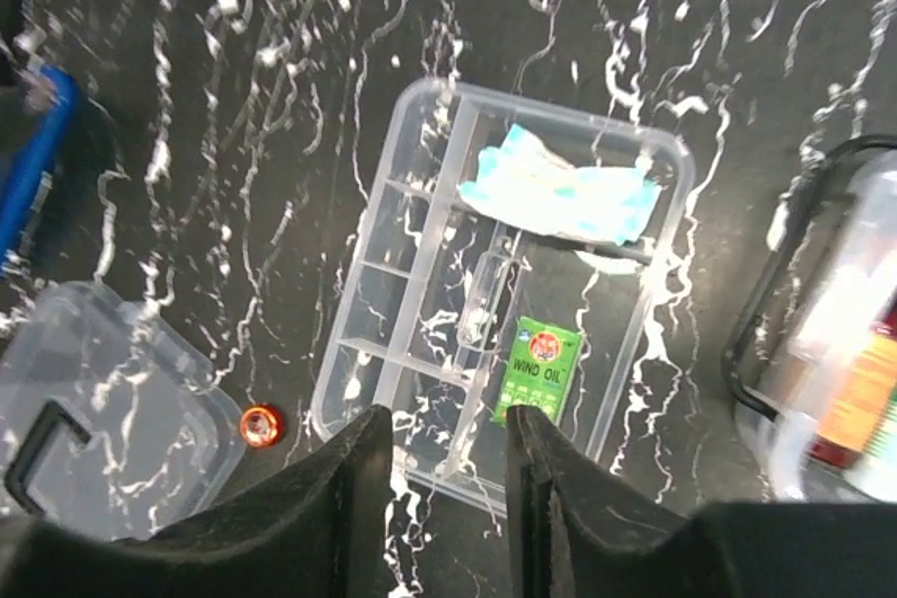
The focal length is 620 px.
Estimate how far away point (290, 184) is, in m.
0.369
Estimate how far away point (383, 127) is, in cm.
35.2
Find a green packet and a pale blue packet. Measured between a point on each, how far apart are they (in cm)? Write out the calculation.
Green packet: pixel (538, 369), depth ≈ 31.0 cm
Pale blue packet: pixel (566, 198), depth ≈ 31.5 cm
Offset across the image ≈ 8.8 cm
Depth offset = 31.5 − 31.0 = 0.5 cm
Straight-line distance = √(offset across the image² + depth offset²) = √(8.8² + 0.5²) = 8.8 cm
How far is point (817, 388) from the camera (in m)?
0.190
